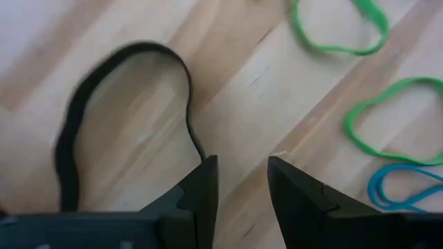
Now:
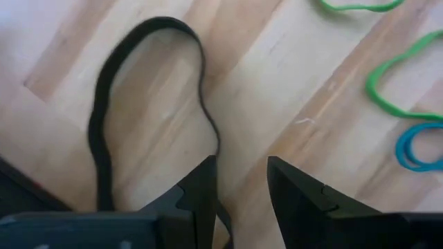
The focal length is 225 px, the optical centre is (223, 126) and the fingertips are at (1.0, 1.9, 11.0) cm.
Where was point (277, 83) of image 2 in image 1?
[258, 114]
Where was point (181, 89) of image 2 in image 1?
[160, 113]
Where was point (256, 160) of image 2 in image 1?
[235, 186]
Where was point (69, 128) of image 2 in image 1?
[36, 143]
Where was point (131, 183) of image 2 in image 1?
[100, 206]
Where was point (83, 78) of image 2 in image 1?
[57, 93]
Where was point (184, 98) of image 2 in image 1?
[163, 122]
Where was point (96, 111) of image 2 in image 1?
[69, 125]
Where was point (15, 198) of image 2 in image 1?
out of view
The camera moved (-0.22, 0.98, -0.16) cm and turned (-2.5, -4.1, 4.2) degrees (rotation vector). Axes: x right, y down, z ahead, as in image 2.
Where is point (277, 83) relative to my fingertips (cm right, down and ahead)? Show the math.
Same point in image 1: (258, 114)
Lens distortion: small
Without the rotation = (258, 114) rotated by (2.5, 4.1, -4.2) degrees = (273, 101)
Disparity in y = 101 - 83 = 18 px
Pixels from centre = 101 - 126 = -25 px
Depth = (focal length · move down - pixels from centre · move ahead) / disparity = (225 · 0.98 - (-25) · (-0.16)) / 18 = (220.5 - 4) / 18 = 216.5 / 18 = 12.0 cm
Right of the camera = (x - centre x) · depth / focal length = (277 - 223) · 12.0 / 225 = 2.9 cm
Down from the camera = (y - centre y) · depth / focal length = (83 - 126) · 12.0 / 225 = -2.3 cm
From the fingertips = (right, down, depth) - fingertips = (2.9, -2.3, 12.0) - (1.0, 1.9, 11.0) = (1.9, -4.2, 1.0) cm
Between the fingers? no
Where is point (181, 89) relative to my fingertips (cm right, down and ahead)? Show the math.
Same point in image 1: (160, 113)
Lens distortion: small
Without the rotation = (160, 113) rotated by (2.5, 4.1, -4.2) degrees = (176, 107)
Disparity in y = 107 - 89 = 18 px
Pixels from centre = 107 - 126 = -19 px
Depth = (focal length · move down - pixels from centre · move ahead) / disparity = (225 · 0.98 - (-19) · (-0.16)) / 18 = (220.5 - 3.04) / 18 = 217.46 / 18 = 12.1 cm
Right of the camera = (x - centre x) · depth / focal length = (181 - 223) · 12.1 / 225 = -2.3 cm
Down from the camera = (y - centre y) · depth / focal length = (89 - 126) · 12.1 / 225 = -2.0 cm
From the fingertips = (right, down, depth) - fingertips = (-2.3, -2.0, 12.1) - (1.0, 1.9, 11.0) = (-3.3, -3.9, 1.1) cm
Between the fingers? no
